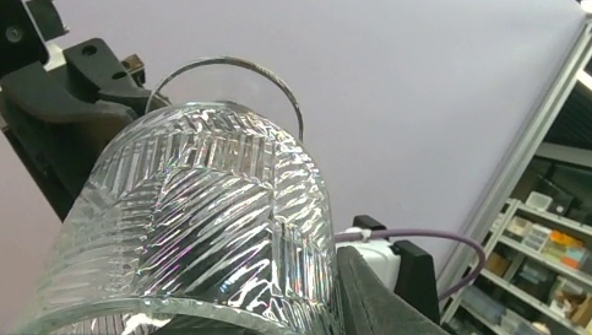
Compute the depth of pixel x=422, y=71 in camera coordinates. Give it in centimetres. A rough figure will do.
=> About 83 centimetres.
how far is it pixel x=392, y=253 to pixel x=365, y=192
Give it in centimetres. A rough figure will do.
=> About 38 centimetres.
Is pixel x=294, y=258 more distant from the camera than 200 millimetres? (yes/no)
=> No.
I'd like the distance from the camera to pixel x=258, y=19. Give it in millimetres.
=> About 760 millimetres.
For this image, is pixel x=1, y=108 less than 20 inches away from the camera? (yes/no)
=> Yes.
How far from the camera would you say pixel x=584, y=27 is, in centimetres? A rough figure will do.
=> About 87 centimetres.
